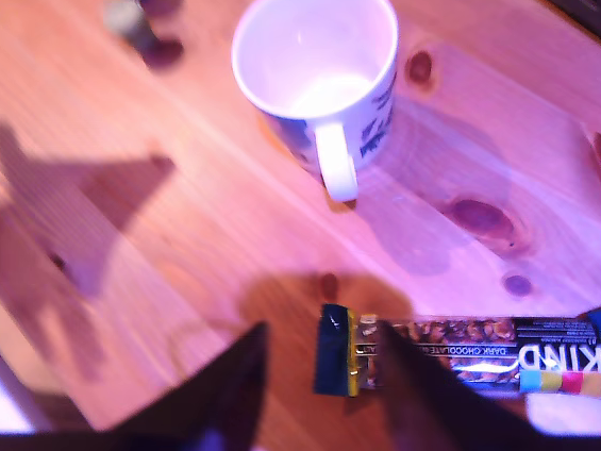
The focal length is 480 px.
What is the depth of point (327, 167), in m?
0.236
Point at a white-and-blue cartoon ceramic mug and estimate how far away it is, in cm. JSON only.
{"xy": [318, 68], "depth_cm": 30.8}
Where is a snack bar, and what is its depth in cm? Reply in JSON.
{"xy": [478, 352], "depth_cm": 24.7}
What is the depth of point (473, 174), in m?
0.292
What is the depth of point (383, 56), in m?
0.264
